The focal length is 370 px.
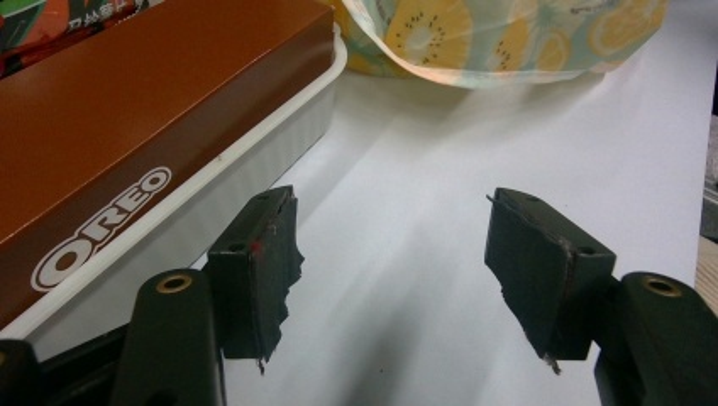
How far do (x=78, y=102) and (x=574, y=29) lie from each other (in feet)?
0.603

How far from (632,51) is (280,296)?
21.0cm

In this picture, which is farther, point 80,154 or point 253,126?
point 253,126

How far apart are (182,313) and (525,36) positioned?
159 mm

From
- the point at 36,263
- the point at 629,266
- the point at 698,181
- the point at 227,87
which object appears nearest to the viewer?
the point at 36,263

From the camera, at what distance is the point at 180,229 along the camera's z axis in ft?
0.380

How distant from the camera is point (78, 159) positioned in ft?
0.290

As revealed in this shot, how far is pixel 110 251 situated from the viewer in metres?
0.095

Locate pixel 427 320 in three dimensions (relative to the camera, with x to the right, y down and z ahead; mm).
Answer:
(25, 43, 134)

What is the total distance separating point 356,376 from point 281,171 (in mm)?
86

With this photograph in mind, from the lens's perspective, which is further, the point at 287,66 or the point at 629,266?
the point at 629,266

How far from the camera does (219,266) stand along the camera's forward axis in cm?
6.9

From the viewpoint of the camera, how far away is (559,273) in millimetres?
68

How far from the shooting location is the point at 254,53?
11.8 cm

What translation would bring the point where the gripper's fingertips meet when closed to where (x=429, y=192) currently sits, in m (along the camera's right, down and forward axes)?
(0.022, -0.013, 0.054)

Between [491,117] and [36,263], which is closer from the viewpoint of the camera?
[36,263]

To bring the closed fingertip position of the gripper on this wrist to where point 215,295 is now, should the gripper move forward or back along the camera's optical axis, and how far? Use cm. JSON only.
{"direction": "back", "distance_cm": 4.3}

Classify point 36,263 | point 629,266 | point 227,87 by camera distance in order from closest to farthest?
point 36,263 → point 227,87 → point 629,266

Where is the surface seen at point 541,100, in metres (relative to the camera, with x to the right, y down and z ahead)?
(0.107, -0.060, 0.215)

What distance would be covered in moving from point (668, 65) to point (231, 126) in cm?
29.6

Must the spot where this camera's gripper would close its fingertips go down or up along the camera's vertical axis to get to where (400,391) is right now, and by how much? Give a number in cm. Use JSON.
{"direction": "down", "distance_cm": 5.4}

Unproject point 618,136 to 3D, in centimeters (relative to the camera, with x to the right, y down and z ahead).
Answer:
(14.5, -3.8, 20.4)

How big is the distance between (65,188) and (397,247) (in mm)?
108

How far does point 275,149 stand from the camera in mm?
142

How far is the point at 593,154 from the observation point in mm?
193

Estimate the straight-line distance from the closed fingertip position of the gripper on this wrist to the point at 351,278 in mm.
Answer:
36

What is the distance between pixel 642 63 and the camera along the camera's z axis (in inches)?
9.83
